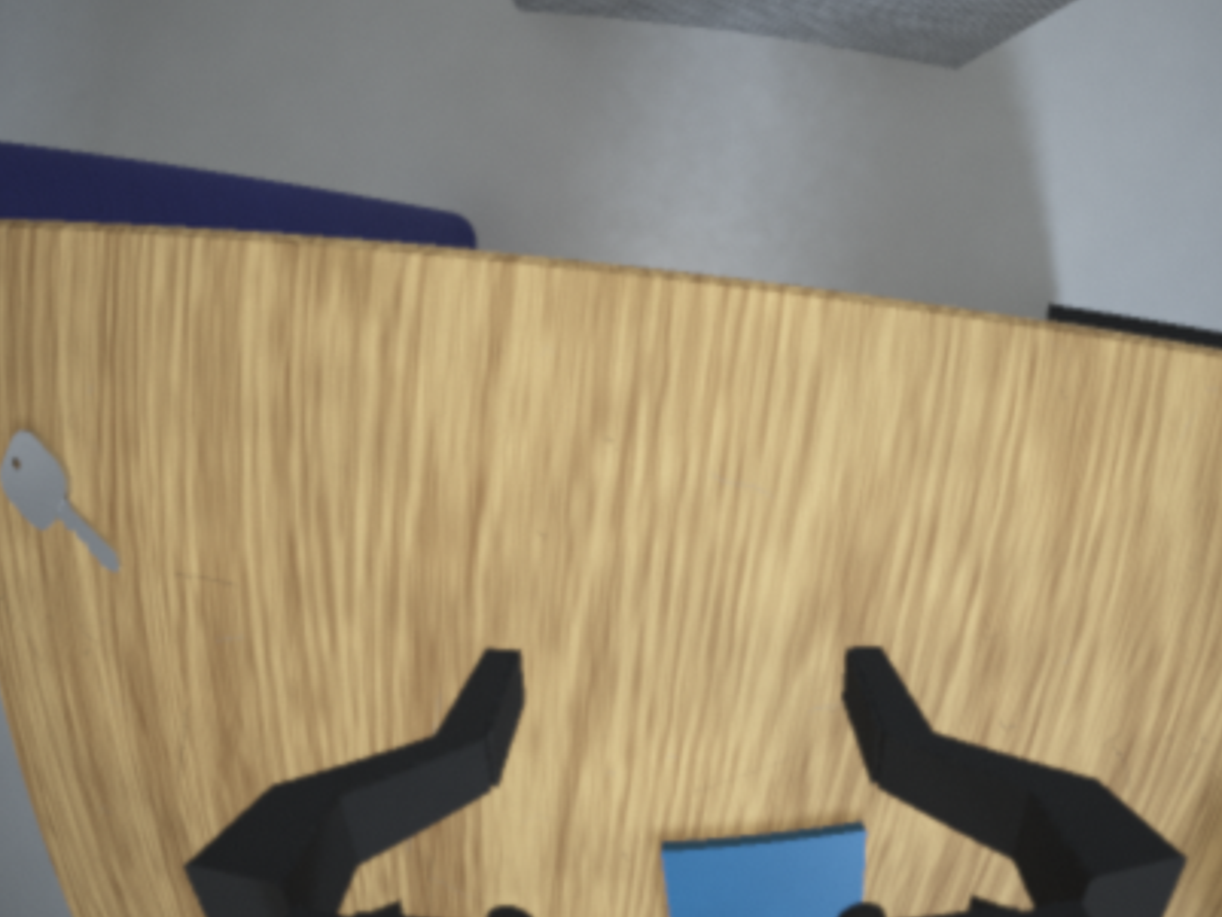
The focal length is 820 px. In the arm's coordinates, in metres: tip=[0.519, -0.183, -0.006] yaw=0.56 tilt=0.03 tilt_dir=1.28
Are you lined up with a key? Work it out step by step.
Key: at (50, 495)
Spot straight below the gripper: (676, 551)
Offset right in the picture ≈ -0.190 m
Offset up in the picture ≈ 0.012 m
Picture right, in the arm's axes = (cos(yaw), sin(yaw)) = (cos(0.56), sin(0.56)) = (0.847, 0.531)
Picture up, in the arm's axes = (-sin(yaw), cos(yaw)) = (-0.531, 0.847)
Move = offset right · picture right + offset up · picture up = -0.190 · (0.847, 0.531) + 0.012 · (-0.531, 0.847) = (-0.167, -0.091) m
New position = tip + move = (0.519, -0.183) + (-0.167, -0.091) = (0.352, -0.274) m
Length of the move = √((-0.167)² + (-0.091)²) = 0.190 m
Lined up (within 0.02 m)? 0.190 ≥ 0.02, so no
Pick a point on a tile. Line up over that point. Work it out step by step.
Tile: at (766, 878)
Spot straight below the gripper: (676, 551)
Offset right in the picture ≈ 0.026 m
Offset up in the picture ≈ -0.109 m
Picture right, in the arm's axes = (cos(yaw), sin(yaw)) = (cos(0.56), sin(0.56)) = (0.847, 0.531)
Picture up, in the arm's axes = (-sin(yaw), cos(yaw)) = (-0.531, 0.847)
Move = offset right · picture right + offset up · picture up = 0.026 · (0.847, 0.531) + (-0.109) · (-0.531, 0.847) = (0.080, -0.079) m
New position = tip + move = (0.519, -0.183) + (0.080, -0.079) = (0.599, -0.262) m
Length of the move = √(0.080² + (-0.079)²) = 0.112 m
Already lined up (within 0.02 m)? 0.112 ≥ 0.02, so no
